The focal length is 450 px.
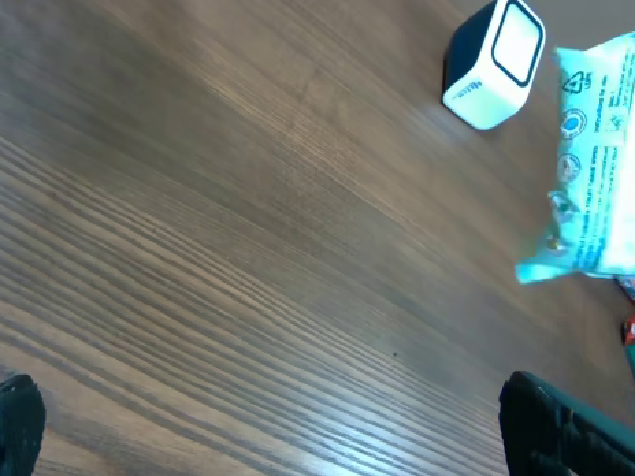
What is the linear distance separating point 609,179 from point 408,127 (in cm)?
31.8

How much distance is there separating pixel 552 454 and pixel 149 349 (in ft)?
0.78

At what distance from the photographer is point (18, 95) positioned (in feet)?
0.84

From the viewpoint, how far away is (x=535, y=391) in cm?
8.7

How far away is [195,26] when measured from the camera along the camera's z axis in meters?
0.35

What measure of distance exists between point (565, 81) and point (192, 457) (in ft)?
0.92

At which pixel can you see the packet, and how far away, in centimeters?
(620, 145), 18.4 centimeters

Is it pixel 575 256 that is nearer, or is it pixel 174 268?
pixel 575 256

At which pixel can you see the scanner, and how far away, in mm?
(496, 62), 509 mm

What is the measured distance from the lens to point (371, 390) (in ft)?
1.20

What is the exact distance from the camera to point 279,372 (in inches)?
12.54

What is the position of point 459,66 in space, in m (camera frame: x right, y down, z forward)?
(0.162, -0.199, 0.533)

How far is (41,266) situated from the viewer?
241 millimetres

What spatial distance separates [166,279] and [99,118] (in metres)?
0.12

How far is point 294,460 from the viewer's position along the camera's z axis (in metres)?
0.31

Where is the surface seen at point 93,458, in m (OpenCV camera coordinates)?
(-0.125, 0.123, 0.233)

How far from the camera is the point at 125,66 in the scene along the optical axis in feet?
1.00

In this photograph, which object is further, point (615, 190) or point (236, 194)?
point (236, 194)

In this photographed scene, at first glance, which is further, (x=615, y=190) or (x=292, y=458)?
(x=292, y=458)
